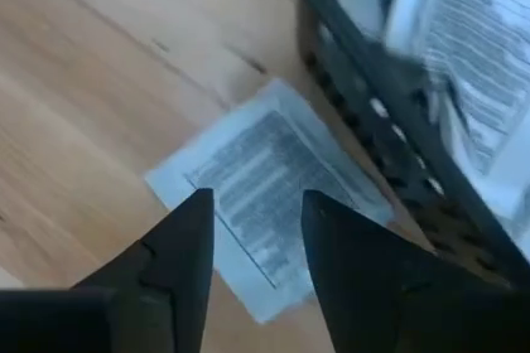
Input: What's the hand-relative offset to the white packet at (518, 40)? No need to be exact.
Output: The move that takes the tool tip to the white packet at (518, 40), in its own frame, is 2 inches right, 2 inches up and 1 inch back.
